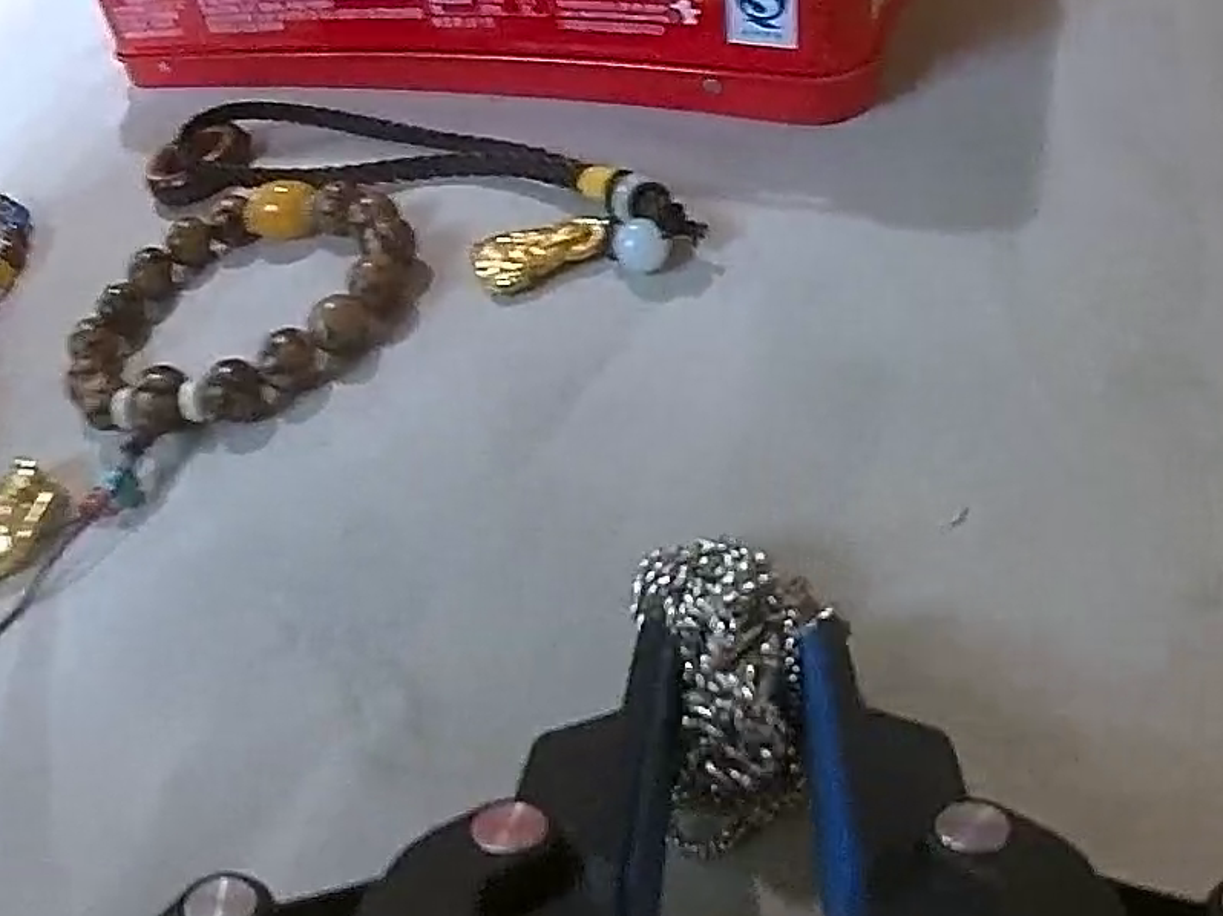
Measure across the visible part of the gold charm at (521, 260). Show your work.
Actual size: about 2.7 cm
Opposite edges: (473, 273), (609, 239)
Size in the image = sqrt((609 - 473)^2 + (273 - 239)^2) = 140 px
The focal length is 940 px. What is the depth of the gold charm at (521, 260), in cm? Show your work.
Depth = focal length * actual size / size in the image = 940 * 2.7 / 140 = 18.1 cm
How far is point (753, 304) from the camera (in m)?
0.168
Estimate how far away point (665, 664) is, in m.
0.108
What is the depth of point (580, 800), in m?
0.083
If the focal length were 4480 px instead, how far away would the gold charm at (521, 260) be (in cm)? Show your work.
Depth = focal length * actual size / size in the image = 4480 * 2.7 / 140 = 86.4 cm
